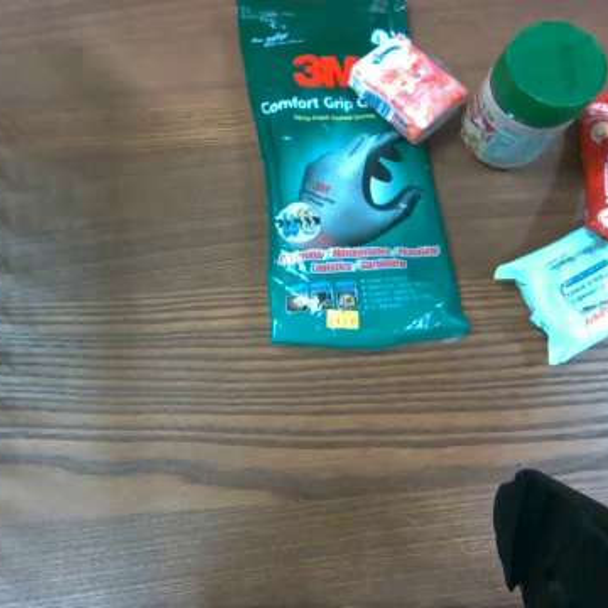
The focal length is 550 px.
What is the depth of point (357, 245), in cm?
38.7
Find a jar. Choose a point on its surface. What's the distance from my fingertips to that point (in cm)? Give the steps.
Where the fingertips would meet: at (241, 499), depth ~ 9.5 cm
Jar: at (546, 76), depth ~ 34.6 cm
Ahead = object depth - fingertip depth = 34.6 - 9.5 = 25.1 cm
Right of the fingertips ~ 19.2 cm
Down from the fingertips ~ -17.9 cm
Total distance = sqrt(ahead**2 + right**2 + down**2) = sqrt(25.1**2 + 19.2**2 + (-17.9)**2) = 36.3 cm
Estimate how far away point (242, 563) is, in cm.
35.8
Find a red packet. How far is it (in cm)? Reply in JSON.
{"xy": [607, 193], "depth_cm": 37.8}
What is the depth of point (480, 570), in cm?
35.5
